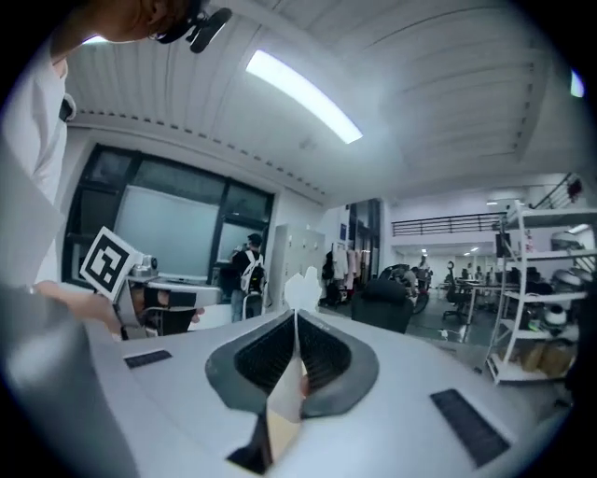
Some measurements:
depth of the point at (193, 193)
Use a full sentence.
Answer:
Along the camera's viewing axis, the point at (193, 193) is 1.95m out.
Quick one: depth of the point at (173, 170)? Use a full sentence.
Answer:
The range from the camera to the point at (173, 170) is 1.71m.
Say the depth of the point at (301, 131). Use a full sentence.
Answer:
Looking through the camera, the point at (301, 131) is about 1.53m away.
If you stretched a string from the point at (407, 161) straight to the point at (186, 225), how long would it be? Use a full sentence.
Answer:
The real-world distance between the point at (407, 161) and the point at (186, 225) is approximately 3.51m.
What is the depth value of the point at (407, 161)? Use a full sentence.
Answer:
The point at (407, 161) appears at a camera distance of 1.62m.
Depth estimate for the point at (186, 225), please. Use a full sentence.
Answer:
The point at (186, 225) lies at roughly 1.88m from the camera.
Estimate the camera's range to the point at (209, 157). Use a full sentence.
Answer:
The camera depth at the point at (209, 157) is 1.76m.
